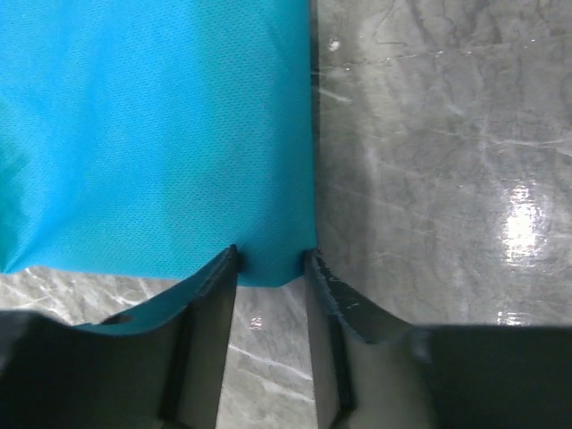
Along the viewing direction, how far away is the spot at pixel [65, 42]? Round it. Answer: The distance between the lens and the spot at pixel [65, 42] is 16 cm.
Along the viewing direction, how far away is the spot at pixel [289, 264]? Round it. Answer: The distance between the lens and the spot at pixel [289, 264] is 15 cm.
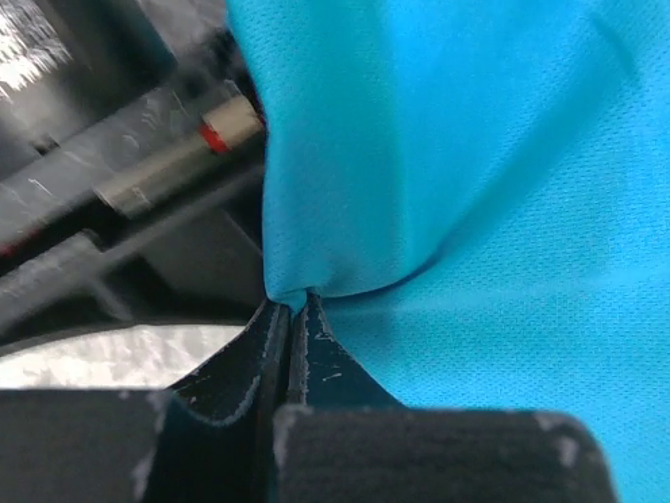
Along the viewing direction, how far away is the spot at pixel [41, 249]? Round it. Answer: The distance between the lens and the spot at pixel [41, 249] is 12 cm.
Along the viewing direction, how far away is the spot at pixel [19, 14]? Round it. Answer: The distance between the lens and the spot at pixel [19, 14] is 10 cm.
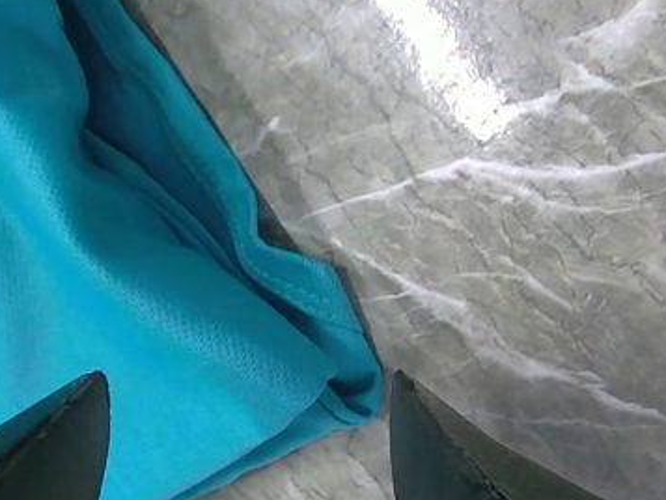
Along the viewing direction, how far away is the spot at pixel [60, 146]? Round it. Answer: The distance between the lens and the spot at pixel [60, 146] is 17 cm.
Along the viewing direction, how far away is the spot at pixel [137, 364]? Round it. Answer: The distance between the lens and the spot at pixel [137, 364] is 20 cm.
